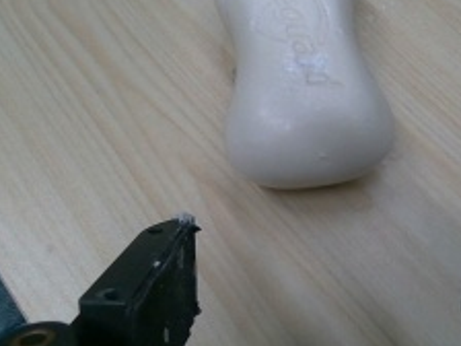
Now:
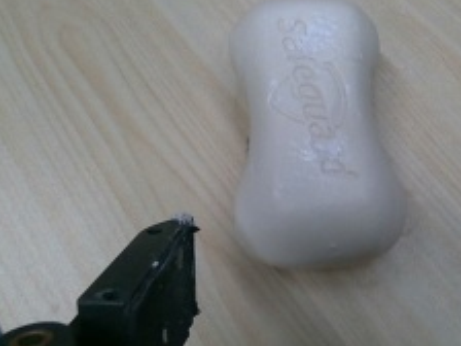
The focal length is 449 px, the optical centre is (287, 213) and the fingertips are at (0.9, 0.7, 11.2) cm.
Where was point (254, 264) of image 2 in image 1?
[246, 193]
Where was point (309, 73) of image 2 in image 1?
out of view
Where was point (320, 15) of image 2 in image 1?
out of view
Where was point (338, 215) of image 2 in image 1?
[325, 122]
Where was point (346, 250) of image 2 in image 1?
[336, 159]
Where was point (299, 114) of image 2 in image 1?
[282, 34]
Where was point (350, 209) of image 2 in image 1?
[338, 115]
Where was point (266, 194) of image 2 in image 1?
[253, 109]
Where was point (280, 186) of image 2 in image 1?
[267, 99]
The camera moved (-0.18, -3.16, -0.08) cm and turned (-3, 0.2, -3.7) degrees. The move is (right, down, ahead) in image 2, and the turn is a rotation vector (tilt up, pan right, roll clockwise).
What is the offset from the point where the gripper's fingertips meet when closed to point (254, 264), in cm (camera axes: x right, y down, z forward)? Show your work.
In image 1: (246, 193)
Lens distortion: small
Without the rotation = (246, 193) rotated by (3, -0.2, 3.7) degrees = (246, 167)
Parallax in y = 167 − 264 = -97 px
Pixels from centre = 167 − 213 = -46 px
Depth = (focal length × move down − pixels from centre × move ahead) ÷ parallax = (449 × (-3.16) − (-46) × (-0.08)) ÷ (-97) = (-1418.84 − 3.68) ÷ (-97) = -1422.52 ÷ (-97) = 14.7 cm
Right of the camera = (x − centre x) × depth ÷ focal length = (254 − 287) × 14.7 ÷ 449 = -1.1 cm
Down from the camera = (y − centre y) × depth ÷ focal length = (264 − 213) × 14.7 ÷ 449 = 1.7 cm
From the fingertips = (right, down, depth) − fingertips = (-1.1, 1.7, 14.7) − (0.9, 0.7, 11.2) = (-2.0, 1.0, 3.5) cm
Is that point where the fingertips would close? no
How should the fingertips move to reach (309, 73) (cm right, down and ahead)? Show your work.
In image 1: out of view, so can't triangulate
Depth ≈ 13.6 cm
Right of the camera = (x − centre x) × depth ÷ focal length = (309 − 287) × 13.6 ÷ 449 = 0.7 cm
Down from the camera = (y − centre y) × depth ÷ focal length = (73 − 213) × 13.6 ÷ 449 = -4.2 cm
From the fingertips = (right, down, depth) − fingertips = (0.7, -4.2, 13.6) − (0.9, 0.7, 11.2) = (-0.2, -4.9, 2.4) cm
Is that point where the fingertips would close? no
